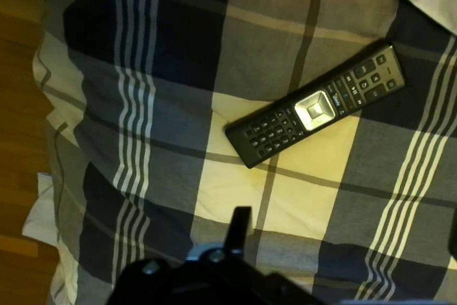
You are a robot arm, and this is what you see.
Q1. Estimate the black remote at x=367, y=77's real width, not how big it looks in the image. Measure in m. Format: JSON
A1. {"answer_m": 0.047}

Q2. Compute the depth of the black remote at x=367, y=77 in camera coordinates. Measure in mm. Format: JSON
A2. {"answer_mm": 365}

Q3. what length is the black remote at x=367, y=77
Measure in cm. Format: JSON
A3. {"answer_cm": 18.5}

